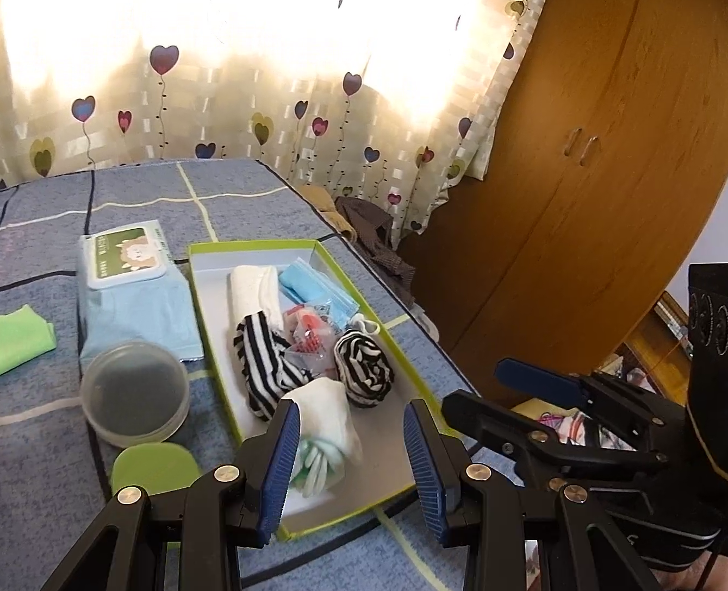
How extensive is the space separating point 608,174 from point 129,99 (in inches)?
43.08

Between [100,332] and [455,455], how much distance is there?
0.731 feet

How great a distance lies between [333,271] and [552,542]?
0.332 meters

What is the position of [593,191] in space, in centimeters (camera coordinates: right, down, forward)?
(61.0, -28.9, 70.4)

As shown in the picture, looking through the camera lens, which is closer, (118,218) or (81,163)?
(118,218)

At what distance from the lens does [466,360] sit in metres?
1.120

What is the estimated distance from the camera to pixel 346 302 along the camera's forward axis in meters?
0.324

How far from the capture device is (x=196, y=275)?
0.314m

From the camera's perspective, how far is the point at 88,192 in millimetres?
364

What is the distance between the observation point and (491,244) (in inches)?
38.53

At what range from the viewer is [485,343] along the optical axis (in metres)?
1.048

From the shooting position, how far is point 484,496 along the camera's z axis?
65 millimetres

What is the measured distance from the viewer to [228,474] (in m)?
0.071

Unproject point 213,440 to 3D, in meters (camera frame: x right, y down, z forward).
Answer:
(-0.104, 0.099, 0.199)

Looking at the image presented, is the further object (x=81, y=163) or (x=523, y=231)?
(x=523, y=231)

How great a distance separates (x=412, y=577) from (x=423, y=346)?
0.755 feet

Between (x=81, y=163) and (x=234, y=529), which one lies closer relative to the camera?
(x=234, y=529)
